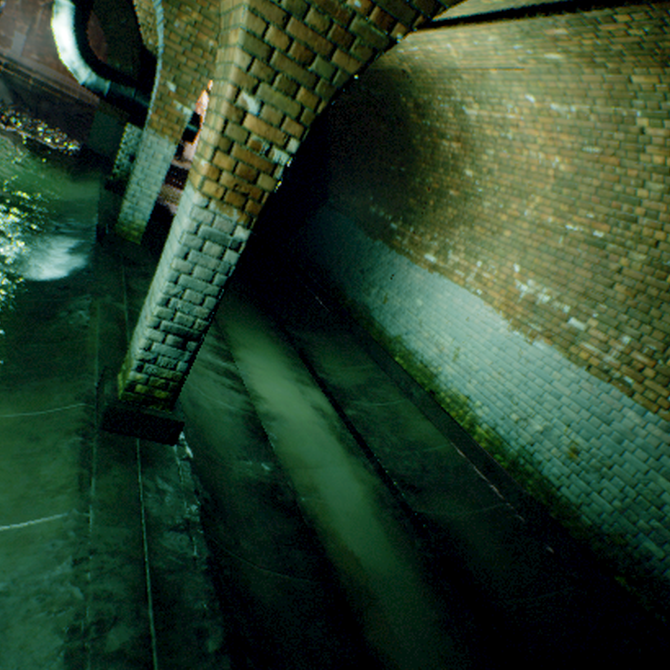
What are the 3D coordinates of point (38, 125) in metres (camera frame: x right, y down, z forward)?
(-14.68, -10.23, 25.93)

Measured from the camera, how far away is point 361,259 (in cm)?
1163

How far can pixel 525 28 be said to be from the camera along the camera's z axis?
5.25 m

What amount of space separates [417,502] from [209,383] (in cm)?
285

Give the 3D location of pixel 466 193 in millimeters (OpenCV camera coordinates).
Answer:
(2079, -2220, 8932)

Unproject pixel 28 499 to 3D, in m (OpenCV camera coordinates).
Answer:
(-1.91, 1.02, 3.02)

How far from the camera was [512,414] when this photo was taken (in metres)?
7.06

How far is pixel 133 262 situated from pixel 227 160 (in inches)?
206

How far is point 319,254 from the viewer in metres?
13.5

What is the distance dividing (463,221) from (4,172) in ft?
31.5

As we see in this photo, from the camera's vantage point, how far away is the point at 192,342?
387 centimetres

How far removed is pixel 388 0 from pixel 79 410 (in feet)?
11.2

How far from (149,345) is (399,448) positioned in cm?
442

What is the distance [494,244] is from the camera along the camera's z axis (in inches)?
326

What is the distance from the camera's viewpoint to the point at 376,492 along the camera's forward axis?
6.11 meters

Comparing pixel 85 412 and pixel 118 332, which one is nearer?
pixel 85 412

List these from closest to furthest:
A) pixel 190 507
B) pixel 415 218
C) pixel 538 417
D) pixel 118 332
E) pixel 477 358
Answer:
pixel 190 507 < pixel 118 332 < pixel 538 417 < pixel 477 358 < pixel 415 218

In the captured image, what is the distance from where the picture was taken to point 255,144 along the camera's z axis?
3.45 metres

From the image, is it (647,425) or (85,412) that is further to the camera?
(647,425)

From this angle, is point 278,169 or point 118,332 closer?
point 278,169

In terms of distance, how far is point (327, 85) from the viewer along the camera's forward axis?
3391 millimetres

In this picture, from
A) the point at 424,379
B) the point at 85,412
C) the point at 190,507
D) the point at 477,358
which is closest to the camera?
the point at 190,507

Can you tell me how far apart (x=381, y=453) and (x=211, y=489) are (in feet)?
10.9
